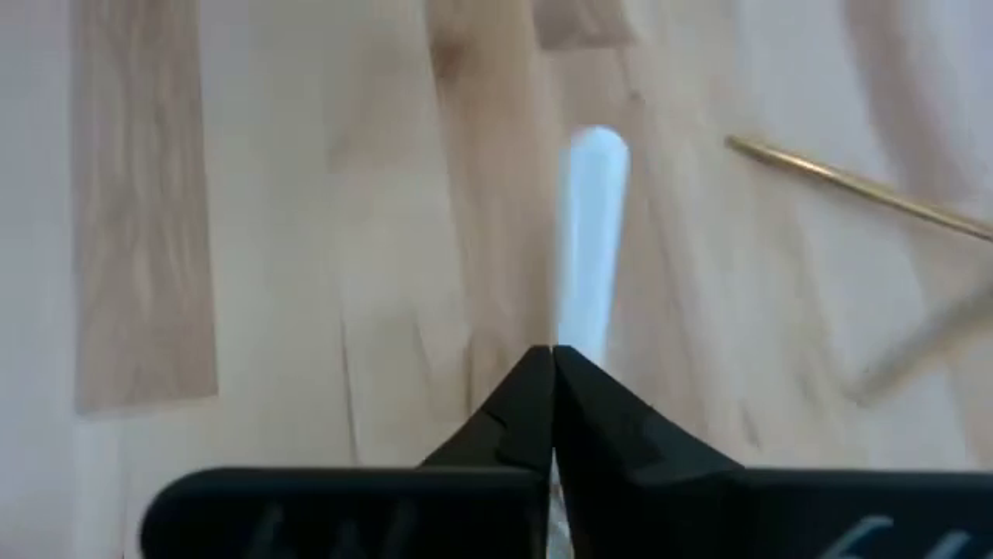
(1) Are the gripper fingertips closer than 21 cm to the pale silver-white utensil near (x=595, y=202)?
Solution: Yes
